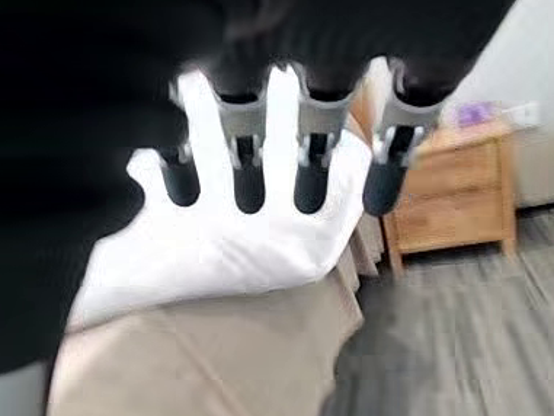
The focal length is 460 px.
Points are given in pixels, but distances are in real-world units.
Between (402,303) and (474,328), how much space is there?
268mm

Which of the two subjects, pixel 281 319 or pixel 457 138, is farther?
pixel 457 138

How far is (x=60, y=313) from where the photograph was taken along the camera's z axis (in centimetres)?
6.1

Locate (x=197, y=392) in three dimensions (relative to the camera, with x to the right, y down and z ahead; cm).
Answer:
(-7.5, 17.2, 40.7)

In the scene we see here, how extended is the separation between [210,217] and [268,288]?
112mm

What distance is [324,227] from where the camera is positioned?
695 mm

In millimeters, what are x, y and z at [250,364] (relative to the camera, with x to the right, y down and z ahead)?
(-29, 177, 499)

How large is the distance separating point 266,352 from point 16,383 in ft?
1.645

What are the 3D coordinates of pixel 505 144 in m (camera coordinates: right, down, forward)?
(0.714, -0.188, 1.554)

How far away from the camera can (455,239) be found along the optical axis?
5.464ft

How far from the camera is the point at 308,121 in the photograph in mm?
149

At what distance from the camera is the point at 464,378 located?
997mm

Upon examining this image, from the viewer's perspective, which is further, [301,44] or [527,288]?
[527,288]

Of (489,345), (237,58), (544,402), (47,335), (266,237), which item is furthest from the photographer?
(489,345)

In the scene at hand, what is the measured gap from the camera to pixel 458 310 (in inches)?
50.82

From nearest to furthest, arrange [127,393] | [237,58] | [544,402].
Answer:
[237,58] → [127,393] → [544,402]

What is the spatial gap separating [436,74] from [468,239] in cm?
168.8

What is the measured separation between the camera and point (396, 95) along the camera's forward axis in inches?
4.97

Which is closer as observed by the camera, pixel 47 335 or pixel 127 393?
pixel 47 335

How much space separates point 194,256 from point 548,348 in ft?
3.011

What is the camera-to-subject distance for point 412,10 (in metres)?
0.077

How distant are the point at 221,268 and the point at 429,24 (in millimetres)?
444

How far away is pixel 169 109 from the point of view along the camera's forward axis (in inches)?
2.52
